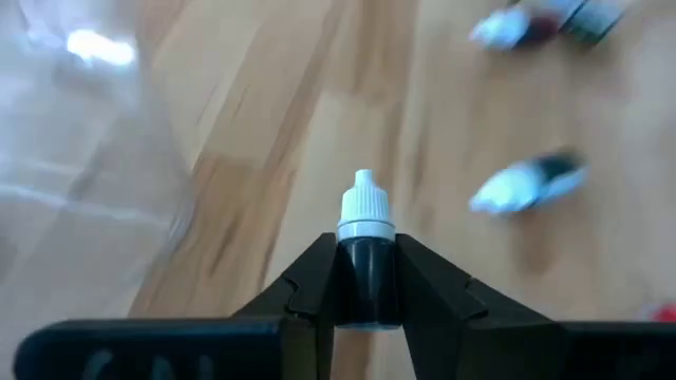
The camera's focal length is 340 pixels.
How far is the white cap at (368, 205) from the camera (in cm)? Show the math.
Physical size ≈ 1.4 cm
Endpoints: (343, 205), (388, 205)
Size in the image = 388 − 343 = 45 px
Depth = focal length × physical size ÷ size in the image = 340 × 1.4 ÷ 45 = 10.6 cm
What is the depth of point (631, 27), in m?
0.225
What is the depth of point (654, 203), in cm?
16.3
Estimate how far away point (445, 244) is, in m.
0.143
